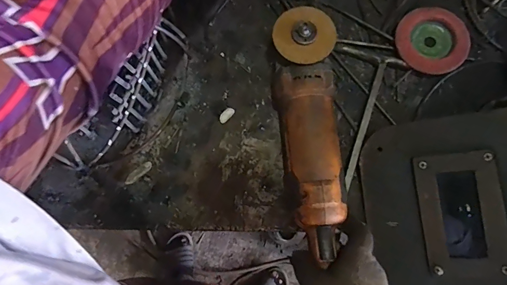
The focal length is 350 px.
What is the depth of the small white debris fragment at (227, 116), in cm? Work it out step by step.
Opposite edges: (220, 122), (234, 109)
Actual size ≈ 2.6 cm
Apparent size = √((234 - 220)² + (122 - 109)²) = 19 px
Distance = focal length × actual size / apparent size = 350 × 2.6 / 19 = 47.9 cm
